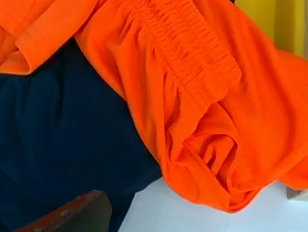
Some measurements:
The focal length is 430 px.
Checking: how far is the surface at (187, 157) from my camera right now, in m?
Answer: 0.347 metres
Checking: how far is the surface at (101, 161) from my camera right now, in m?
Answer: 0.357 metres
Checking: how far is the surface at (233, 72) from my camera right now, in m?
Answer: 0.346 metres
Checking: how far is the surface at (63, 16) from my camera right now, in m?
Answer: 0.356 metres
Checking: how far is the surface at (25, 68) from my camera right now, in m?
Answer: 0.350 metres
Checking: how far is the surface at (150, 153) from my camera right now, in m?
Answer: 0.360 metres
